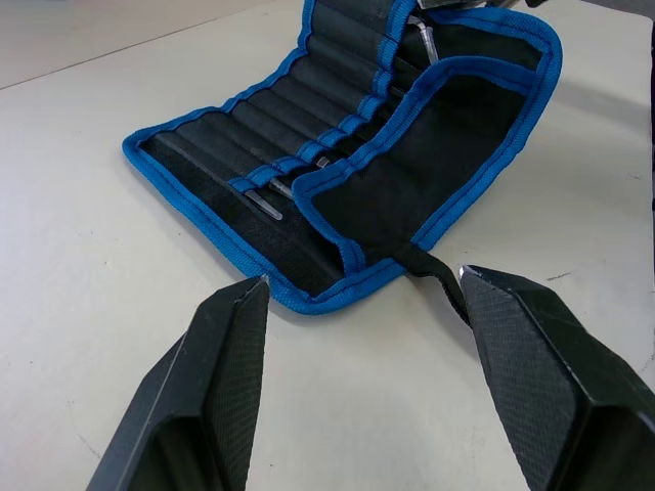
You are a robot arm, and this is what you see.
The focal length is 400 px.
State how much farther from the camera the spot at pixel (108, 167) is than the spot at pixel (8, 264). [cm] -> about 4.3 cm
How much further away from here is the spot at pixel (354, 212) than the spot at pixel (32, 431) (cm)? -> about 7.9 cm
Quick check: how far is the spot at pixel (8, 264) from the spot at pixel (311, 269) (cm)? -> about 11.6 cm
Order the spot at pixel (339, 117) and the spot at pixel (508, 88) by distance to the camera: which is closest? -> the spot at pixel (508, 88)
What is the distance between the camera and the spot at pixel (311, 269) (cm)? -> about 16.8 cm
